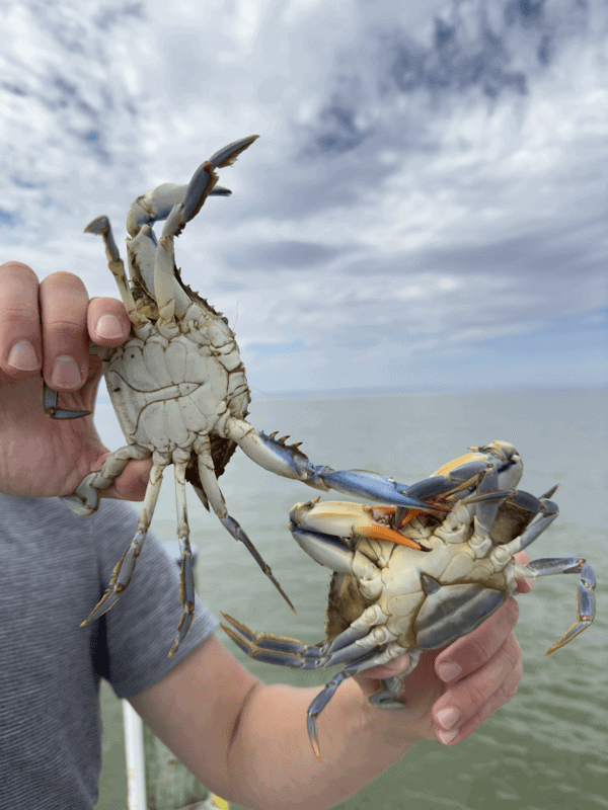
How far from the camera would you say the crab shell at (418, 566) is? I need it in metres. No need to be exact. Answer in JSON.
=> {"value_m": 0.30}
